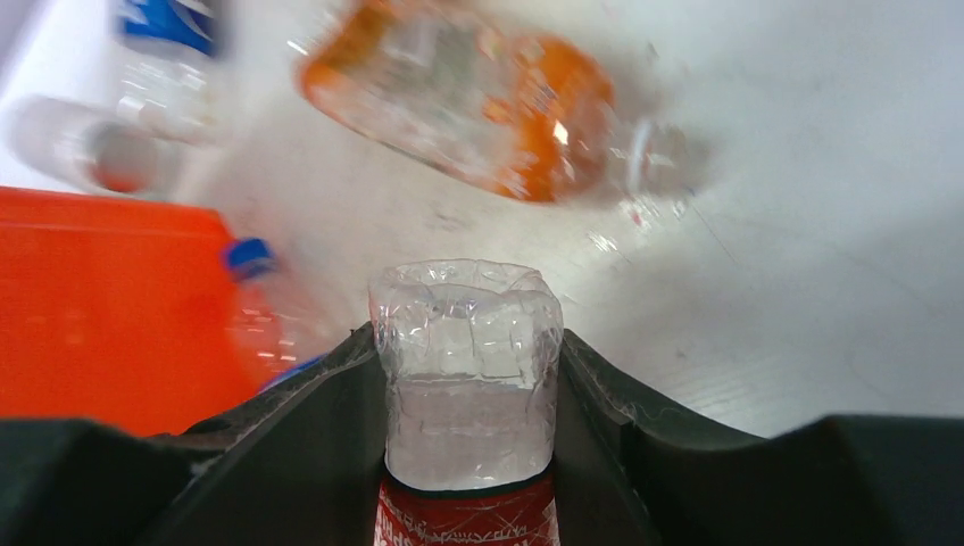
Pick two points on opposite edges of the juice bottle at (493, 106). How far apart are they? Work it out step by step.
True size ≈ 6.5 cm
Edge pixels: (470, 182), (517, 34)
Size in the image = sqrt((517 - 470)^2 + (182 - 34)^2) = 155 px
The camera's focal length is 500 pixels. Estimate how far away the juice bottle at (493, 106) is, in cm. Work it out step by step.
Depth = focal length * true size / size in the image = 500 * 6.5 / 155 = 21.0 cm
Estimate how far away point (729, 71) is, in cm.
21.0
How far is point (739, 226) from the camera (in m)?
0.212
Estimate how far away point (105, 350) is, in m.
0.264
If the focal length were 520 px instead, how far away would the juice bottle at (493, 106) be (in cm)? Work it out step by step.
Depth = focal length * true size / size in the image = 520 * 6.5 / 155 = 21.8 cm
